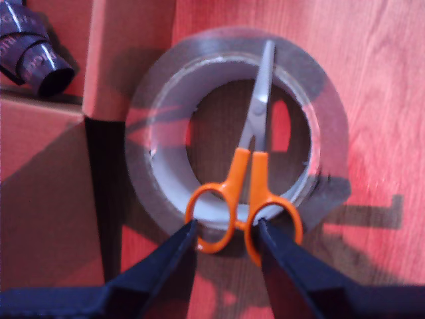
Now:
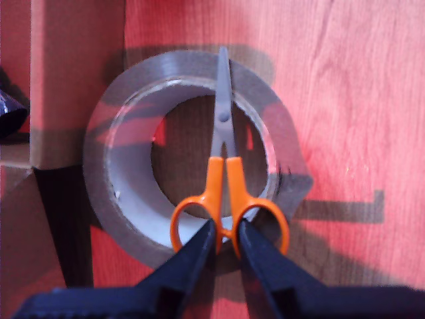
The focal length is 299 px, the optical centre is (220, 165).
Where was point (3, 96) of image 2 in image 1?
[54, 54]
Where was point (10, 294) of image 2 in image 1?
[50, 239]
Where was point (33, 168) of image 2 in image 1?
[85, 116]
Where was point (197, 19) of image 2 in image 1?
out of view
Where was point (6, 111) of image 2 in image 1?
[55, 69]
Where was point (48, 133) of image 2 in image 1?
[102, 83]
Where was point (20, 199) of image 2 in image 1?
[69, 145]
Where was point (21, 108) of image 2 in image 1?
[69, 68]
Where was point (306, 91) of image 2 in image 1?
[359, 67]
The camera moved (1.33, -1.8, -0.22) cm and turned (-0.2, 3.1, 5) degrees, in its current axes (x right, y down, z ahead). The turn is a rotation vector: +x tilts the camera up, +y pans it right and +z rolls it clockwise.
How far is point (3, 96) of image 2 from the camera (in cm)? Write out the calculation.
Match in image 1: (54, 54)
Lens distortion: small
Corrected for the turn = (54, 54) rotated by (0.2, -3.1, -5) degrees = (22, 65)
Shift in y = 65 - 96 = -31 px
Pixels from centre = 65 - 165 = -100 px
Depth = (focal length * move down - pixels from centre * move ahead) / shift = (299 * (-1.8) - (-100) * (-0.22)) / (-31) = (-538.2 - 22) / (-31) = -560.2 / (-31) = 18.1 cm
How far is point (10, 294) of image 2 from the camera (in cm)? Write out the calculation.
Match in image 1: (50, 239)
Lens distortion: small
Corrected for the turn = (50, 239) rotated by (0.2, -3.1, -5) degrees = (35, 256)
Shift in y = 256 - 294 = -38 px
Pixels from centre = 256 - 165 = 91 px
Depth = (focal length * move down - pixels from centre * move ahead) / shift = (299 * (-1.8) - 91 * (-0.22)) / (-38) = (-538.2 - (-20.02)) / (-38) = -518.18 / (-38) = 13.6 cm
